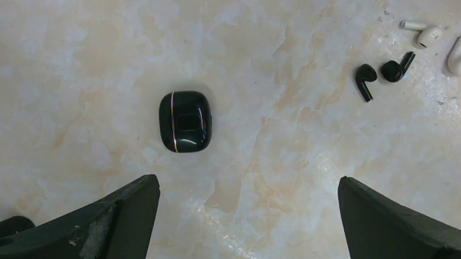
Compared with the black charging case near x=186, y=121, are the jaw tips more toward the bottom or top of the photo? Bottom
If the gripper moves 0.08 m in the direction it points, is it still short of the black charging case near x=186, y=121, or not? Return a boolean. True
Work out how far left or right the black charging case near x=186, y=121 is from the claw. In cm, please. 5.1 left
